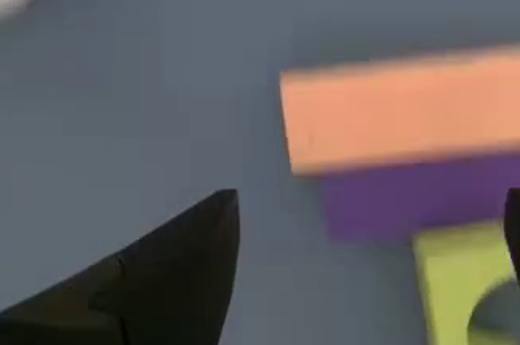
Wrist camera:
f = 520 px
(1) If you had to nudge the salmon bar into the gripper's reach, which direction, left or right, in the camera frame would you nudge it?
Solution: left
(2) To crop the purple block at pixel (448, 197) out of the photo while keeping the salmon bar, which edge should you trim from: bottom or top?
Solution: bottom
